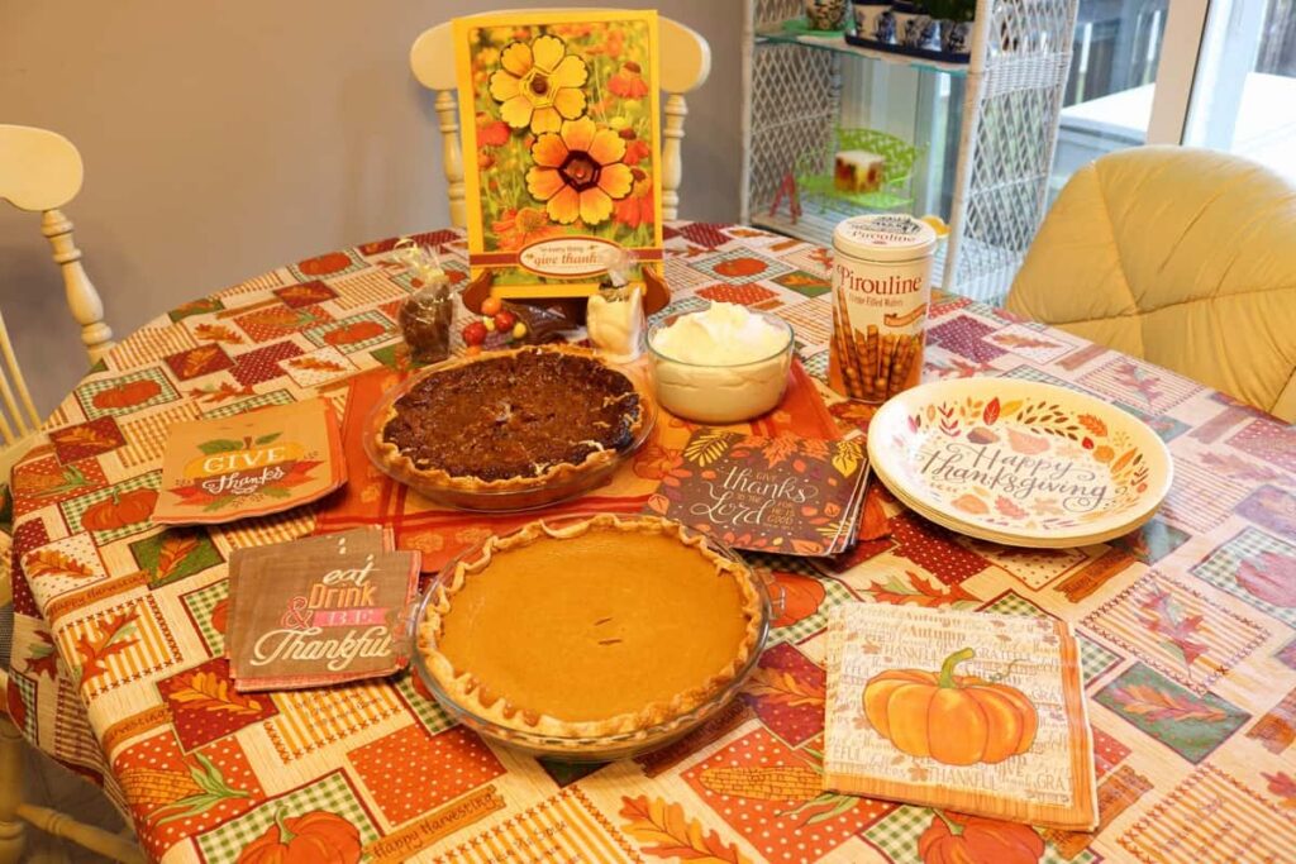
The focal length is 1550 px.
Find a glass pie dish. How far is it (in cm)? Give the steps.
Position in the image: (576, 681)
Edge pixels: (415, 669), (762, 649)
Size in pixels = sqrt((762 - 415)^2 + (669 - 649)^2) = 348 px
Actual size: about 23.1 cm
Depth = focal length * actual size / size in pixels = 1550 * 23.1 / 348 = 102.9 cm
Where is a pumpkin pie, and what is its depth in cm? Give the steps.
Position in the image: (591, 628)
Edge pixels: (418, 640), (762, 611)
Size in pixels = sqrt((762 - 418)^2 + (640 - 611)^2) = 345 px
Actual size: about 24.8 cm
Depth = focal length * actual size / size in pixels = 1550 * 24.8 / 345 = 111.4 cm
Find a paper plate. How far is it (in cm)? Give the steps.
Position in the image: (1019, 462)
Edge pixels: (868, 438), (1170, 485)
Size in pixels = sqrt((1170 - 868)^2 + (485 - 438)^2) = 306 px
Actual size: about 25.5 cm
Depth = focal length * actual size / size in pixels = 1550 * 25.5 / 306 = 129.2 cm
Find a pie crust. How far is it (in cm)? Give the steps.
Position in the image: (543, 658)
Edge pixels: (417, 643), (763, 625)
Size in pixels = sqrt((763 - 417)^2 + (643 - 625)^2) = 346 px
Actual size: about 24.2 cm
Depth = focal length * actual size / size in pixels = 1550 * 24.2 / 346 = 108.4 cm
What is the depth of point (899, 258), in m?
1.313
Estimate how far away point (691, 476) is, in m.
1.287
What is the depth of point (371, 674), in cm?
110.2
